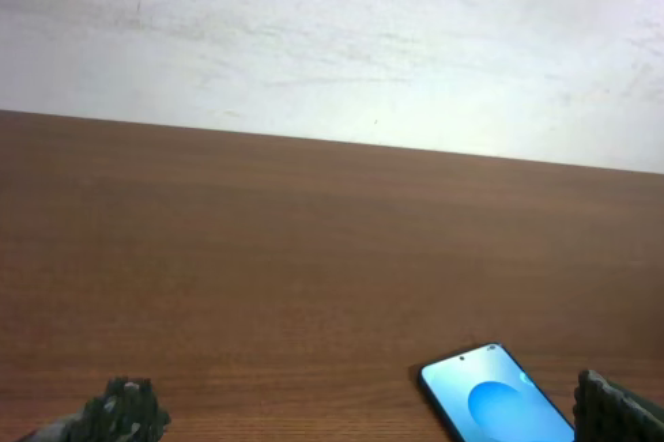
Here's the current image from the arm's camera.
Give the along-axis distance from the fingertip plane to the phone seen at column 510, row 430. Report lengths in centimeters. 12.7 centimeters
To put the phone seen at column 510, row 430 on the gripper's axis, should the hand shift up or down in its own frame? down
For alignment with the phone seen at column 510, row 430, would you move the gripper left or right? right
